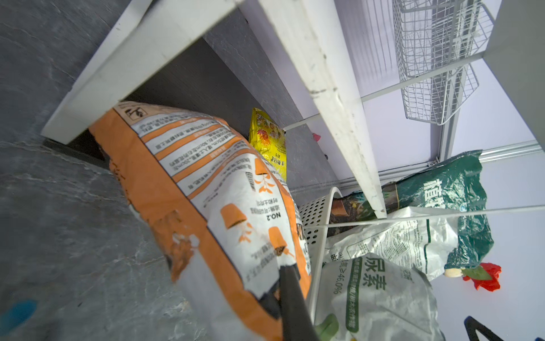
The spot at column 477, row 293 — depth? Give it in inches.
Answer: 20.9 inches.
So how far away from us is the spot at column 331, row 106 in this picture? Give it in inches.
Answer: 3.4 inches.
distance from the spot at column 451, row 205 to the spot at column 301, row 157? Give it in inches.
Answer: 12.4 inches.
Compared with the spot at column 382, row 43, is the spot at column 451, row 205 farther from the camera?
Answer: No.
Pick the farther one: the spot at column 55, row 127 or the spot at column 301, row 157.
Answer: The spot at column 301, row 157.
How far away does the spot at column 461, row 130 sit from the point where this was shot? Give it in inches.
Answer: 24.0 inches.
